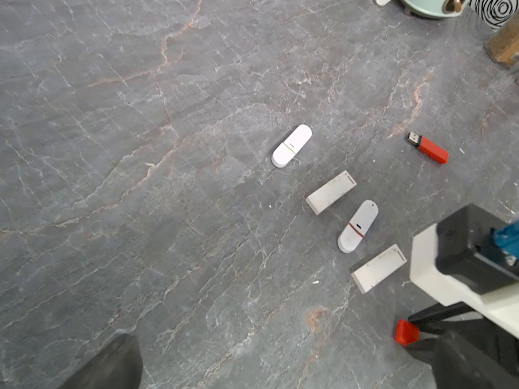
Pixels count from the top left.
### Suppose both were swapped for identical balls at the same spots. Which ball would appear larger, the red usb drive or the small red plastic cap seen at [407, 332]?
The small red plastic cap.

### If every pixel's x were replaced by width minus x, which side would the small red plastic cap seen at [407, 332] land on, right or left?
Left.

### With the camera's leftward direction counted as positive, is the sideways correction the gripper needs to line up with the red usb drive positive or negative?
Negative.

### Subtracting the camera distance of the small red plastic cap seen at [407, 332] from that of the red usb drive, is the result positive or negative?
Positive.

